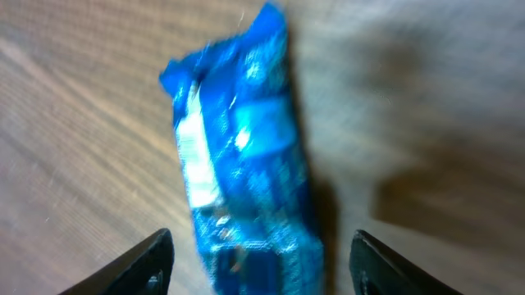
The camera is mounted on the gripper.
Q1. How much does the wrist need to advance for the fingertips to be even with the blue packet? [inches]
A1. 0.7 in

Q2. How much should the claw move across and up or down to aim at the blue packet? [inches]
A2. left by 0.4 in and up by 2.1 in

